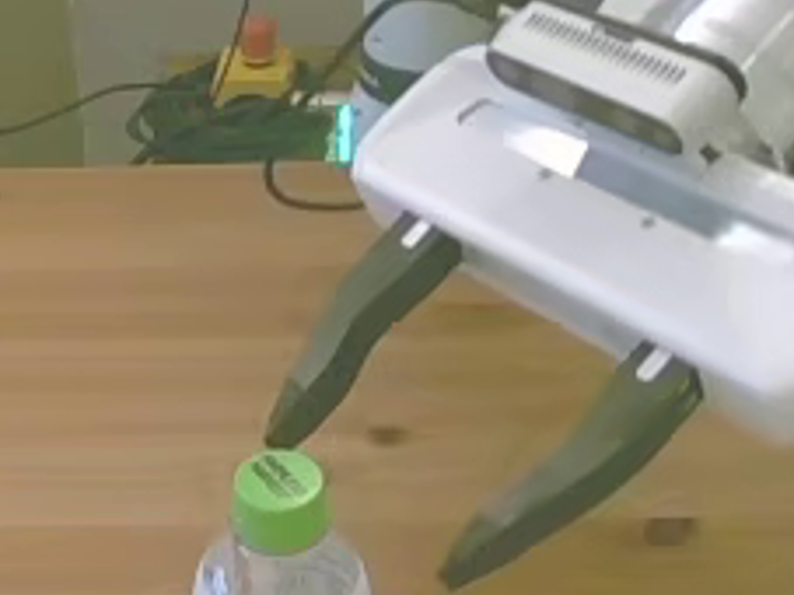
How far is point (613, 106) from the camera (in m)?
0.479
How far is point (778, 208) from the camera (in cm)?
44.0
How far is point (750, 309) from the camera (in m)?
0.423
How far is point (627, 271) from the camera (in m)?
0.450
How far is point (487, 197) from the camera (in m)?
0.493
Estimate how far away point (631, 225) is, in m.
0.460
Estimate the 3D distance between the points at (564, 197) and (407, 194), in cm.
6.0
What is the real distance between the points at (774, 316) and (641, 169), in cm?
7.9
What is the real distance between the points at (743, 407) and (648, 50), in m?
0.127
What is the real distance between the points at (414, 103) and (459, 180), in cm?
4.4
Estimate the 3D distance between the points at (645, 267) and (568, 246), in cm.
2.8
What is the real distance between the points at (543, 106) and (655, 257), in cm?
8.3
